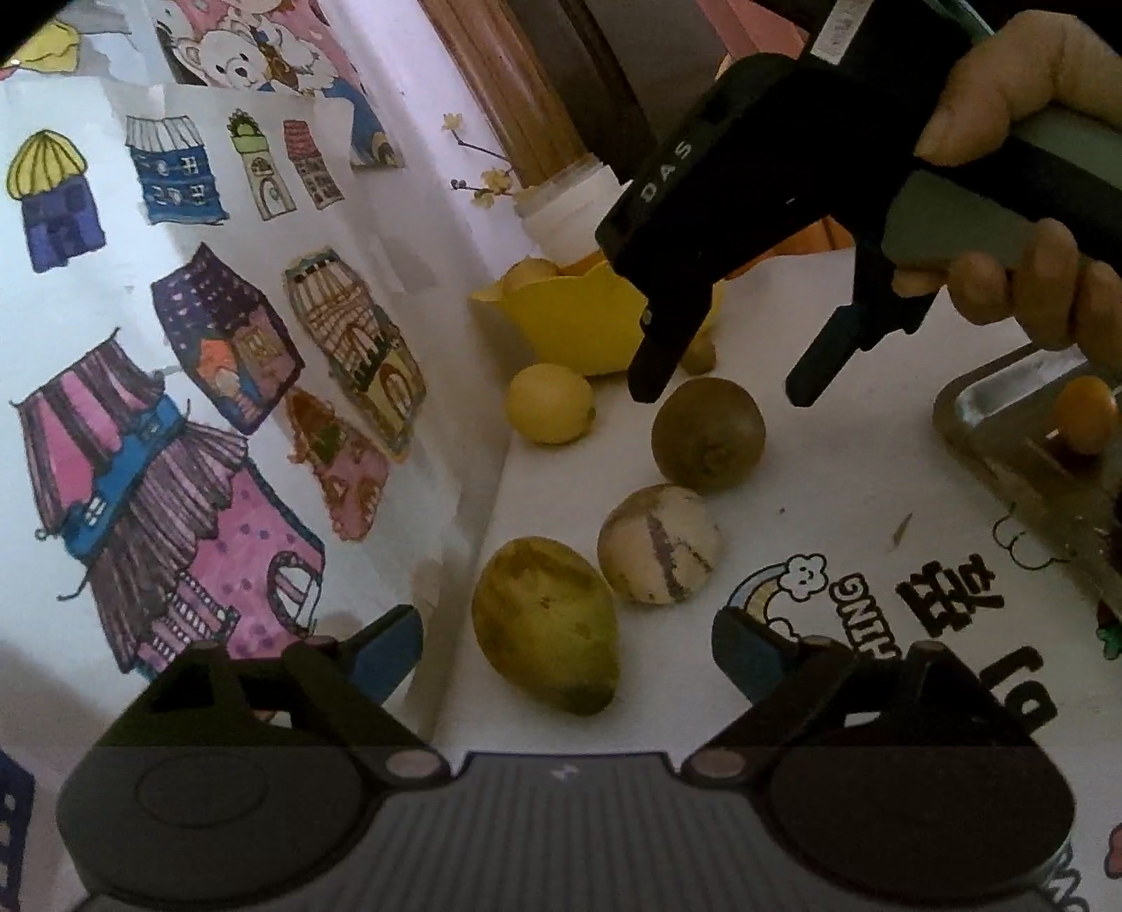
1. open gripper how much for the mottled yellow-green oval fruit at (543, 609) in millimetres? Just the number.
56
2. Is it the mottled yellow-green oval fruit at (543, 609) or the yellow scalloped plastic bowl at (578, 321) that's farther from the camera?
yellow scalloped plastic bowl
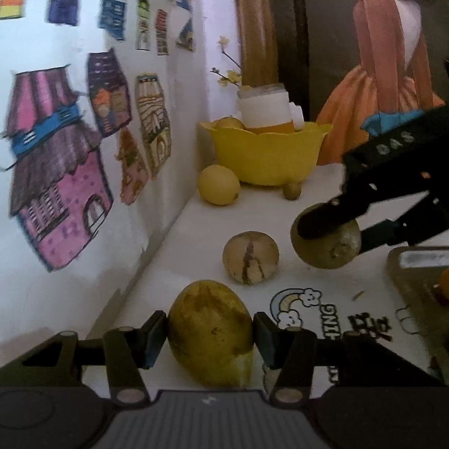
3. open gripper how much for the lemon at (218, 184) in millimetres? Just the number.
59
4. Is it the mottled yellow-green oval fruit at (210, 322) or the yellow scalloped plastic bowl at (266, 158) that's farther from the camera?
yellow scalloped plastic bowl
